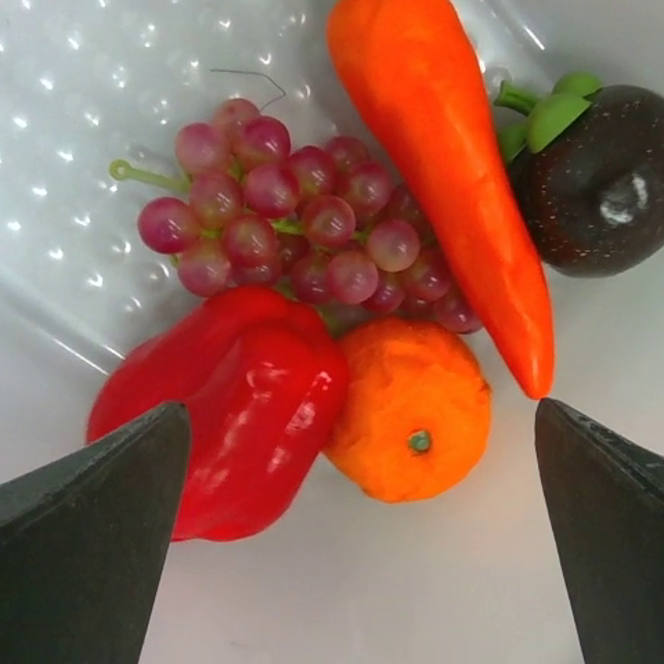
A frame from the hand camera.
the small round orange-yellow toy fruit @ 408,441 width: 5.4 centimetres
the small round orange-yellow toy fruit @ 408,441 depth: 21.6 centimetres
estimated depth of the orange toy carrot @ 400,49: 17.4 centimetres
